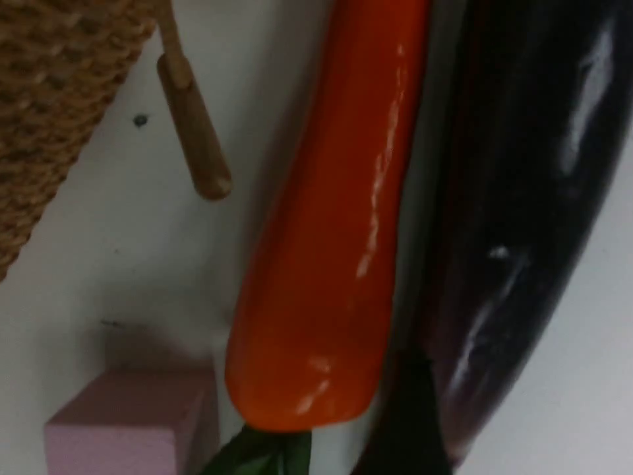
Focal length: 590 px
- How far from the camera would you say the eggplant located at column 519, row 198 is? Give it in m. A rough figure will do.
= 0.13
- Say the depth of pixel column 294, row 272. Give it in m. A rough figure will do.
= 0.15
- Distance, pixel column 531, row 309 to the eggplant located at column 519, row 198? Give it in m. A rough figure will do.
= 0.03
